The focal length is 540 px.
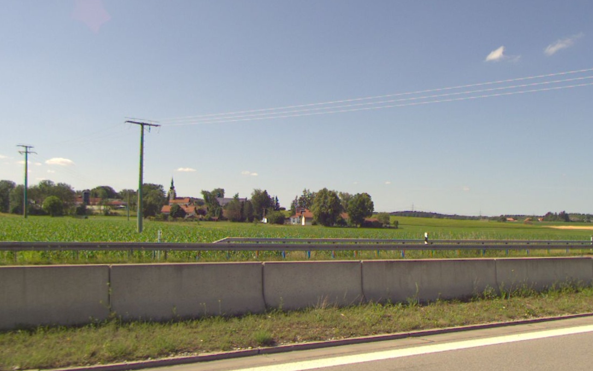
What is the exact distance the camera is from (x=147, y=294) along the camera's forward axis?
7.45 m

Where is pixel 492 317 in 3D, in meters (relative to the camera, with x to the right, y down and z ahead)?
(3.32, 2.14, 8.99)

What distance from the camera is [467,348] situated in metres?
6.65

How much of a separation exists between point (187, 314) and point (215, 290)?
0.63m

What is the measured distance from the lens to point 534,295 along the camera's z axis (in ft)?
35.3

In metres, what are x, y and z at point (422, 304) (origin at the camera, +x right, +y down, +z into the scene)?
(2.18, 1.99, 9.24)

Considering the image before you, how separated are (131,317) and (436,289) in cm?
576

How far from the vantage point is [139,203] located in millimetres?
59359

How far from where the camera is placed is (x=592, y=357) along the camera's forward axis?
6255mm

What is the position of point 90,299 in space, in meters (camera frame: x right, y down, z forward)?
(-2.74, 1.45, 7.06)

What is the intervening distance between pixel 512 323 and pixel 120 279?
6.10 metres

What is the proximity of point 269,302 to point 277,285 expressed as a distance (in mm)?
376

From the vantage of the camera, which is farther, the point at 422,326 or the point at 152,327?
the point at 422,326

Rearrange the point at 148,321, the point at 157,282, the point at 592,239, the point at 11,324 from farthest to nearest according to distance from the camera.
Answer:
the point at 592,239, the point at 157,282, the point at 148,321, the point at 11,324

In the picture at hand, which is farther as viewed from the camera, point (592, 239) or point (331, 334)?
point (592, 239)

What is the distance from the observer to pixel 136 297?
7348 mm

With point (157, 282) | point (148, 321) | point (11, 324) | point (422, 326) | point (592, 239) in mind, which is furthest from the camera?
point (592, 239)

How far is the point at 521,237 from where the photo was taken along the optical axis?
32476mm

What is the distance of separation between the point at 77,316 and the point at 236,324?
205cm

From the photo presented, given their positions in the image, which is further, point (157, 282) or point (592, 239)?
point (592, 239)

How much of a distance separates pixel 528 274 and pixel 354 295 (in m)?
5.02

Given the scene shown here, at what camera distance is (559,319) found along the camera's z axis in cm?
919

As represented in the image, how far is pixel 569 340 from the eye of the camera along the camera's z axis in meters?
7.32
